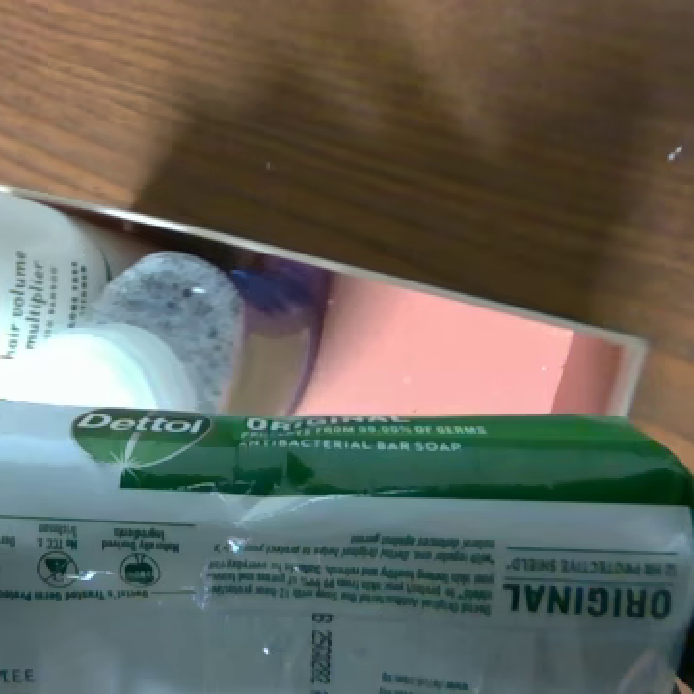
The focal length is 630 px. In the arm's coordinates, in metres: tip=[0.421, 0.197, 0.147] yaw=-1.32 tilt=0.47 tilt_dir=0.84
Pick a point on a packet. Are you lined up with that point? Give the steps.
Packet: pixel (160, 550)
Where the gripper would land: (288, 573)
Error right in the image ≈ -0.006 m
Error up in the image ≈ 0.014 m
Image right, in the arm's axes = (cos(yaw), sin(yaw)) = (cos(-1.32), sin(-1.32)) = (0.248, -0.969)
Image up, in the arm's axes = (-sin(yaw), cos(yaw)) = (0.969, 0.248)
Move = error right · image right + error up · image up = -0.006 · (0.248, -0.969) + 0.014 · (0.969, 0.248) = (0.012, 0.009) m
Target = tip + move = (0.421, 0.197) + (0.012, 0.009) = (0.433, 0.206) m
Distance to move = √(0.012² + 0.009²) = 0.015 m
Lined up (within 0.02 m)? 0.015 < 0.02, so yes
